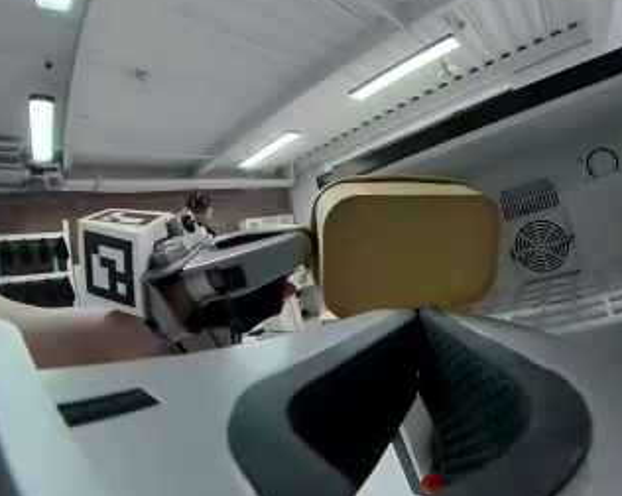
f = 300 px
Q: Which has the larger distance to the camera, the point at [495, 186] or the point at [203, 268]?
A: the point at [495, 186]
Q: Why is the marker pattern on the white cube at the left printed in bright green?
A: It's actually black and white.
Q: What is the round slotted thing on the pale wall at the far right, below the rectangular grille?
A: It looks like a round vent or fan cover.
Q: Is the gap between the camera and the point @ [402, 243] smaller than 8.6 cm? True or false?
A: false
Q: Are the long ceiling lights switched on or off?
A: They're switched on.
